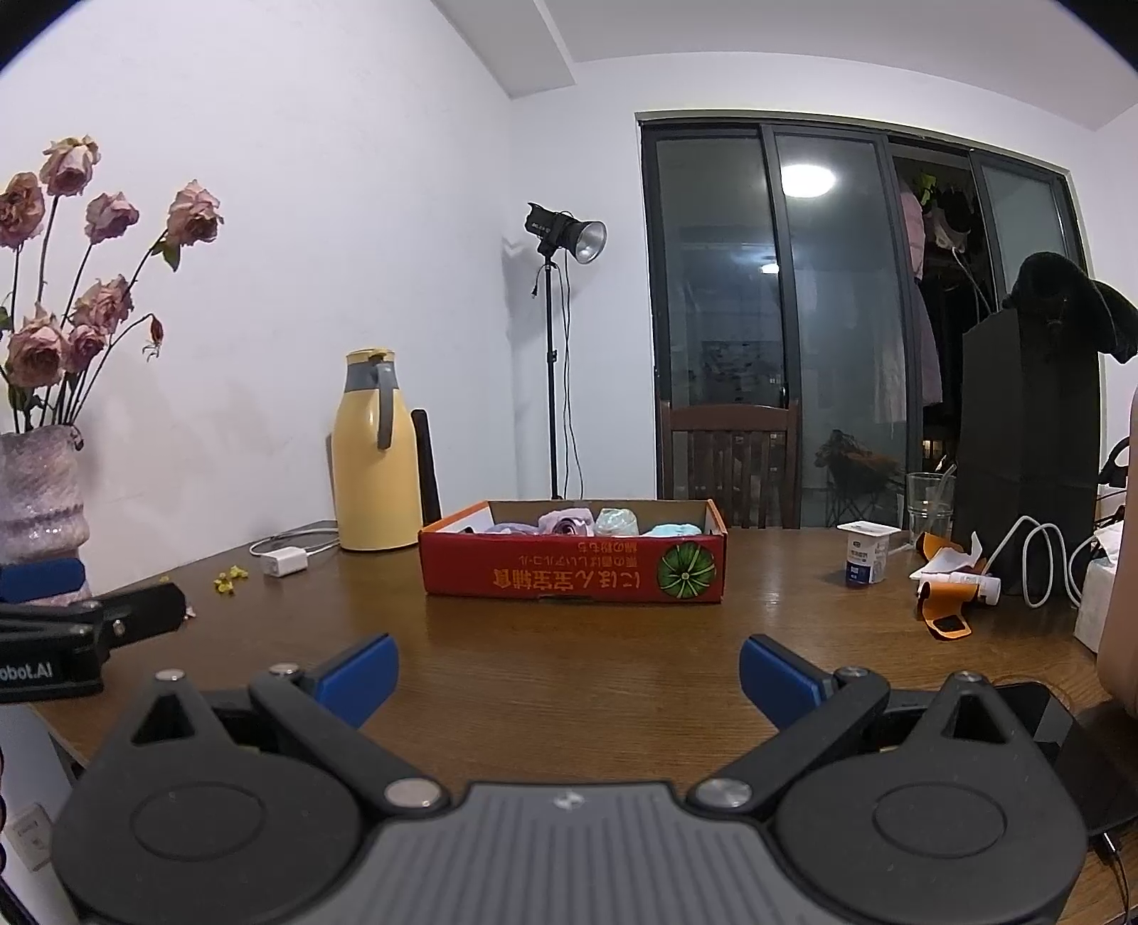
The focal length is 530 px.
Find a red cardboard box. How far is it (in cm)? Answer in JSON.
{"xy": [649, 570], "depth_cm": 51.6}
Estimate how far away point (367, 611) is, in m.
0.53
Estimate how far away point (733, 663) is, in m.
0.39
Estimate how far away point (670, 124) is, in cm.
193.3
